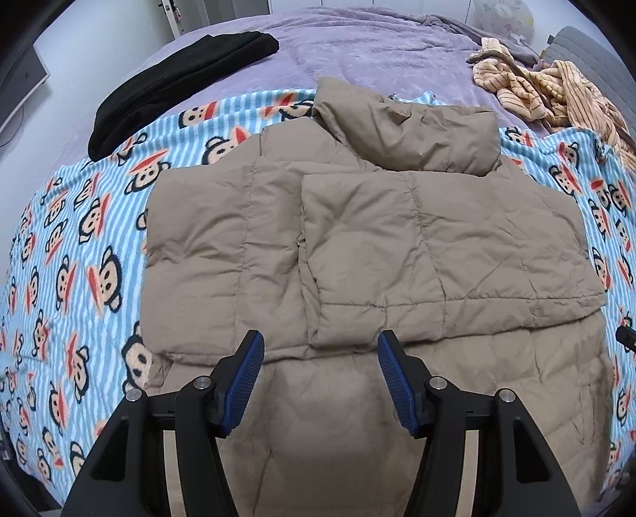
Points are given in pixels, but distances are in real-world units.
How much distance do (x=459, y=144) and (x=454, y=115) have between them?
49 mm

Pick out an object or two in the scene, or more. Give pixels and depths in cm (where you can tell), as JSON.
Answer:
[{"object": "black folded garment", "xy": [179, 87], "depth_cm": 31.7}, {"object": "blue striped monkey-print blanket", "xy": [71, 246]}, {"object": "purple bedspread", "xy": [377, 51]}, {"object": "tan quilted puffer jacket", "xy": [358, 238], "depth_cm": 17.7}]

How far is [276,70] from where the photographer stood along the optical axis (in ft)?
1.17

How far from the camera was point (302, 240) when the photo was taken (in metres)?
0.18

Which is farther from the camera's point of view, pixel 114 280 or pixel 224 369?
pixel 114 280

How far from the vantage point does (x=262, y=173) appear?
189 millimetres

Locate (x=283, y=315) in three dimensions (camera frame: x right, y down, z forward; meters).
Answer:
(-0.024, 0.028, 0.158)

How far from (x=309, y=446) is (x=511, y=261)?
0.697ft

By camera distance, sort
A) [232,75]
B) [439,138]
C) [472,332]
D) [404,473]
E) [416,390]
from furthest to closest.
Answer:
[232,75] → [439,138] → [472,332] → [404,473] → [416,390]

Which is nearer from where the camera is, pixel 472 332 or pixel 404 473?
pixel 404 473

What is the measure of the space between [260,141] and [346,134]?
85 mm

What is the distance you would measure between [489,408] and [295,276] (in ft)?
0.46

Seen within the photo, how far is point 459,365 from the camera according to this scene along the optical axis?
14.8cm

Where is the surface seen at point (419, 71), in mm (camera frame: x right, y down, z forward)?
(223, -448, 379)

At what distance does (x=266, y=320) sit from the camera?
0.513ft

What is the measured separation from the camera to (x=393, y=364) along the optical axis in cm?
8.1

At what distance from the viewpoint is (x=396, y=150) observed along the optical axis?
208mm

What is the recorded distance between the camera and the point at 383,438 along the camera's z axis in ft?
0.42
